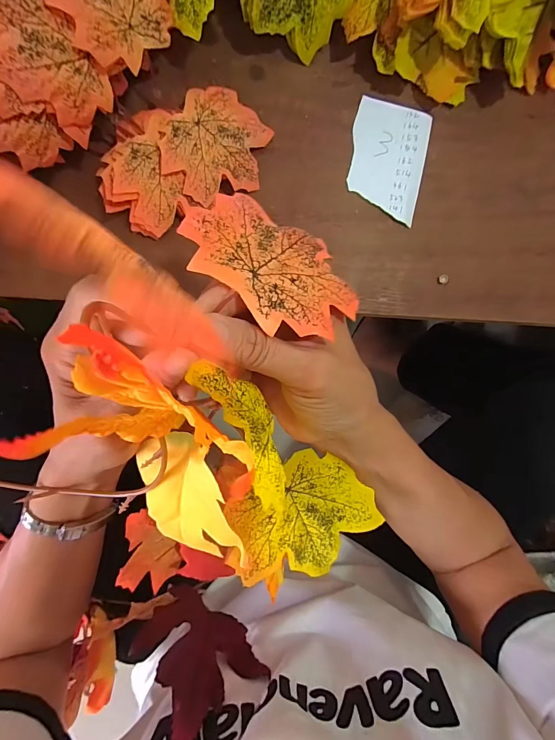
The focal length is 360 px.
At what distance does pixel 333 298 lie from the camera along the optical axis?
178 millimetres

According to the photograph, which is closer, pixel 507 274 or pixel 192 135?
pixel 192 135

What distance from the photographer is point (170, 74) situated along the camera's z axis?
29.9 centimetres

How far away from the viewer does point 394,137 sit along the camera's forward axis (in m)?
0.318

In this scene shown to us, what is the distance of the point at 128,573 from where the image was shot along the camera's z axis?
0.249 m

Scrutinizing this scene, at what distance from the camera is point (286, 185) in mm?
311

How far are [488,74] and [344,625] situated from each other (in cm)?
47.0

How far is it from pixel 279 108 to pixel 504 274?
0.246 metres

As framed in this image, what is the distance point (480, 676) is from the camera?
0.215 m

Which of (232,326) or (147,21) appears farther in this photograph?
(147,21)

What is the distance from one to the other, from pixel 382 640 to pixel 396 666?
2.1cm

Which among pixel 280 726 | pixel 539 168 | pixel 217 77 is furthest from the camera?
pixel 539 168

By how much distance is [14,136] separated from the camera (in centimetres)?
23.5

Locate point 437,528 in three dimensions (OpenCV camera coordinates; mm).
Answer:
(115, 114, 264)

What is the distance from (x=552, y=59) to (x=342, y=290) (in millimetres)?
357

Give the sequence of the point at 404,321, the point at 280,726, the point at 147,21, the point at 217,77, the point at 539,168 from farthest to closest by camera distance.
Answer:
the point at 404,321, the point at 539,168, the point at 217,77, the point at 147,21, the point at 280,726

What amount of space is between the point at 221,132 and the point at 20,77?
130 mm

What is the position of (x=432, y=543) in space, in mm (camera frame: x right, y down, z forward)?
(119, 134, 280)

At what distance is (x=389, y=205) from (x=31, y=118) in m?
0.270

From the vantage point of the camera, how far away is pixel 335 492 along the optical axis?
0.217 metres

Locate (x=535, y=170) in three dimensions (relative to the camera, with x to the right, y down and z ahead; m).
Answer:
(0.239, -0.185, 0.337)

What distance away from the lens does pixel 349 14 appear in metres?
0.292

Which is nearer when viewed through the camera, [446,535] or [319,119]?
[446,535]
